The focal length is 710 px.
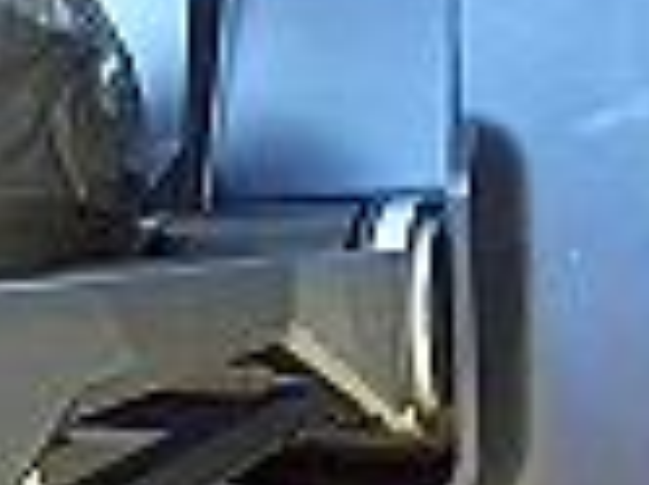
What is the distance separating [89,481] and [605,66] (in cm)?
35.0

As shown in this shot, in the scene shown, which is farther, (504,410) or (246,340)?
(504,410)

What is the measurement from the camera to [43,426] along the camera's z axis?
0.16 metres

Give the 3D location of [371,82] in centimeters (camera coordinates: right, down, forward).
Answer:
(3.1, -10.6, 46.8)

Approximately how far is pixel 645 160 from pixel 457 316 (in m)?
0.14

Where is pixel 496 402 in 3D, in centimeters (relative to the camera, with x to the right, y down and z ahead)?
(9.7, 9.1, 40.0)

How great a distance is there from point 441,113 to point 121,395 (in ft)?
0.99

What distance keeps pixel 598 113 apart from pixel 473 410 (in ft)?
0.59

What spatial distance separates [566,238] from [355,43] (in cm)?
19.6

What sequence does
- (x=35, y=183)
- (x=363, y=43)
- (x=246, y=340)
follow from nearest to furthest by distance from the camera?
1. (x=246, y=340)
2. (x=35, y=183)
3. (x=363, y=43)

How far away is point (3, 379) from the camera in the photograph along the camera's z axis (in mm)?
149

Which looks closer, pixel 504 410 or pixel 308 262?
pixel 308 262

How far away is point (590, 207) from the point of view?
398mm

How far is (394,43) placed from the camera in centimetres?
46.6

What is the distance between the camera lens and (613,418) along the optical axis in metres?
0.38

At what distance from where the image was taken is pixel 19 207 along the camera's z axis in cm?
30.7

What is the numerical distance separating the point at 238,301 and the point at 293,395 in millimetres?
77

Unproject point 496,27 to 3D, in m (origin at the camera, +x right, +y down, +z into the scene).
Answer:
(0.101, -0.127, 0.417)

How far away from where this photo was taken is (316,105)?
0.48 meters

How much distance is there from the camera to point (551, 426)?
392mm

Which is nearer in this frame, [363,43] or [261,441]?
[261,441]

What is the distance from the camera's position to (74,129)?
32.4 cm

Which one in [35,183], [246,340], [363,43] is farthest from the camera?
[363,43]
